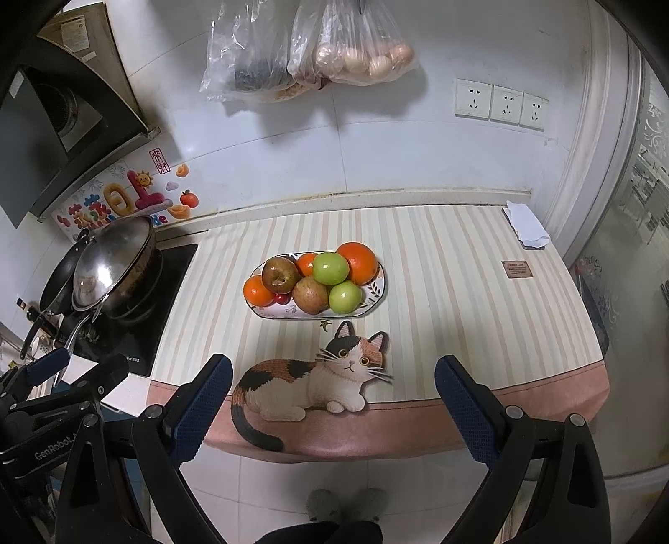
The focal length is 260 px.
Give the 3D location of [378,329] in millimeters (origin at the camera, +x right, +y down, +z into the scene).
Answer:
(81, 80, 450)

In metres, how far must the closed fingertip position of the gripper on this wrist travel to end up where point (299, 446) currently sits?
0.31

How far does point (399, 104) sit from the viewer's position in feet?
1.43

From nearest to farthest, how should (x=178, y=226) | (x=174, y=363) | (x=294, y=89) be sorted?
(x=294, y=89) < (x=174, y=363) < (x=178, y=226)

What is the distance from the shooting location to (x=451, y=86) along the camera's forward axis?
377mm

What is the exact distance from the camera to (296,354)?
443mm

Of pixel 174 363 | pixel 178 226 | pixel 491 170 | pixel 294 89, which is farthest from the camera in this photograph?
pixel 178 226

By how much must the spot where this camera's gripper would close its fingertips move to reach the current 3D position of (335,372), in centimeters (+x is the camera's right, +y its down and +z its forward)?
(0.4, 11.0, 28.4)

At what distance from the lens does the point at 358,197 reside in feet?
2.07

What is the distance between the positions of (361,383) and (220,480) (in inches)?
43.59

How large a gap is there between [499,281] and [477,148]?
326 millimetres

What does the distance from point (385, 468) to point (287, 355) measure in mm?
846

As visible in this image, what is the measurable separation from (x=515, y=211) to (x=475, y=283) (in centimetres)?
28.4

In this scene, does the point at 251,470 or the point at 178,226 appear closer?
the point at 178,226

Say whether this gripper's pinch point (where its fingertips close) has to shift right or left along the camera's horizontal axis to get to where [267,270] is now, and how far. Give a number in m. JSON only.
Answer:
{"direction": "left", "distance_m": 0.114}

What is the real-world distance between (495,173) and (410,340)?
0.50 meters

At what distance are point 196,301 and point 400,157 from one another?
1.938 feet

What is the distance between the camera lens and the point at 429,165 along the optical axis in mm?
553

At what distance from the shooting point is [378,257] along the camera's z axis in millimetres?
549

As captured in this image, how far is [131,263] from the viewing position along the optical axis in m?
0.44

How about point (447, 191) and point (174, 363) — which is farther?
point (447, 191)

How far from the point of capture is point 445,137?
0.48 meters

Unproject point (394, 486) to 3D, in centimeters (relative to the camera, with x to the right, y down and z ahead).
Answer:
(26.4, 85.8, 82.1)

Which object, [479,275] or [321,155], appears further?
[321,155]

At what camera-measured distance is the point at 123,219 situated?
0.52m

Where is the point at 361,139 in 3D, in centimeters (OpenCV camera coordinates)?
(6.6, -32.3, 51.4)

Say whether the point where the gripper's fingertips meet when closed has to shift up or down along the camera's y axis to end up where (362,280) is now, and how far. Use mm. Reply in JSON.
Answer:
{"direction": "up", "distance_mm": 43}
